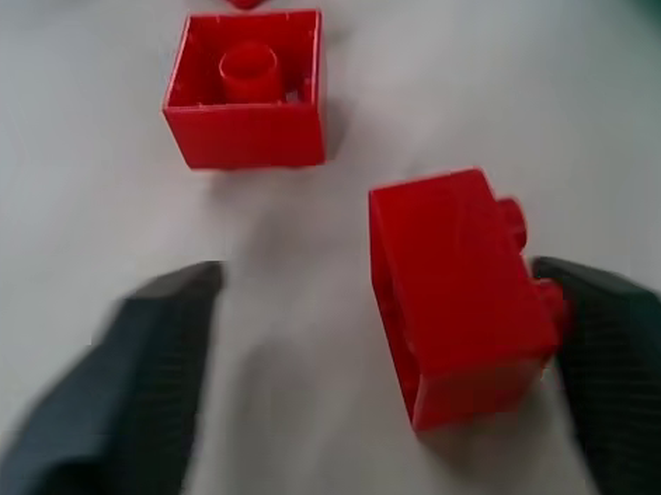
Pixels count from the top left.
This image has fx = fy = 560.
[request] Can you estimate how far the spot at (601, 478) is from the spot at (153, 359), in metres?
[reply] 0.065 metres
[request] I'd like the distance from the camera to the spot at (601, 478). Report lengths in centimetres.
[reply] 8.0 centimetres
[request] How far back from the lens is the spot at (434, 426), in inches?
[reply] 3.8 inches
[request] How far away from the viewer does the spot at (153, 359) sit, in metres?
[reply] 0.069 metres
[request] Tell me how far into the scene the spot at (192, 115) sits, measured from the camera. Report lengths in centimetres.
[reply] 11.3 centimetres
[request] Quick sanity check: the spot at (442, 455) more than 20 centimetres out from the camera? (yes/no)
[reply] no
